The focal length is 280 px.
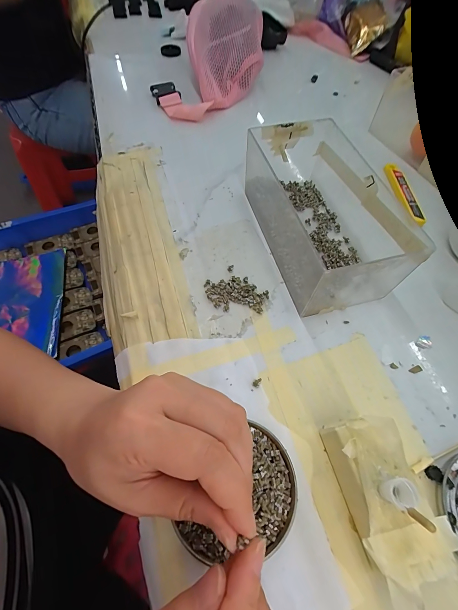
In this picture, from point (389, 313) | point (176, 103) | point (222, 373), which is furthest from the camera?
point (176, 103)

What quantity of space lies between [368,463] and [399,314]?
14.1cm

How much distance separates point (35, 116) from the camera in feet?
2.445

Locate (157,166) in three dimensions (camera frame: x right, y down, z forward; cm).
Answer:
(-8.9, -17.1, 34.9)

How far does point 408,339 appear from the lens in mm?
244

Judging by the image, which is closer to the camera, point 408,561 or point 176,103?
point 408,561

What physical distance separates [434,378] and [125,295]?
0.876 feet

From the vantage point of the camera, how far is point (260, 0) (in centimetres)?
53.2

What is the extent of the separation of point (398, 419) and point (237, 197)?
27.0 centimetres

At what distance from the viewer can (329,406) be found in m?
0.215

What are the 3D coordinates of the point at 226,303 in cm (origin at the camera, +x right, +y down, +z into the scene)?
(-0.2, -0.2, 25.5)

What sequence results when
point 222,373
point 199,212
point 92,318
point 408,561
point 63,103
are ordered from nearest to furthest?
point 408,561 < point 222,373 < point 199,212 < point 92,318 < point 63,103

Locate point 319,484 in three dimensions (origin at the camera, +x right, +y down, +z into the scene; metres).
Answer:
(0.060, 0.120, 0.188)

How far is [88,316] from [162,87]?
1.344 ft

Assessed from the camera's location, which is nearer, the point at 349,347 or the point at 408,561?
the point at 408,561

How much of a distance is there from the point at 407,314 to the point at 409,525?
16.3 centimetres

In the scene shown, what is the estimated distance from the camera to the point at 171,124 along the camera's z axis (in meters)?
0.402

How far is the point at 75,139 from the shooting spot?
765mm

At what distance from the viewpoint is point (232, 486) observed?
4.90 inches

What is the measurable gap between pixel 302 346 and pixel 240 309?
0.203 ft

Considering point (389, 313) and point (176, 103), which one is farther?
point (176, 103)

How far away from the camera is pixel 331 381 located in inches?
8.84

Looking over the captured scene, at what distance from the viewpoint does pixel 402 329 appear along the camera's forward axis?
0.813 feet
